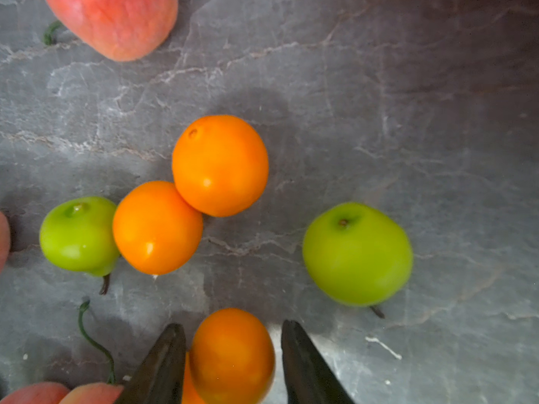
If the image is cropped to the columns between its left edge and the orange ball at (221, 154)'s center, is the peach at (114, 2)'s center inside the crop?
yes

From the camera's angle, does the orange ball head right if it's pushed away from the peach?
yes

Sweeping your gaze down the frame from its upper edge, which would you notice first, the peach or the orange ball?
the peach

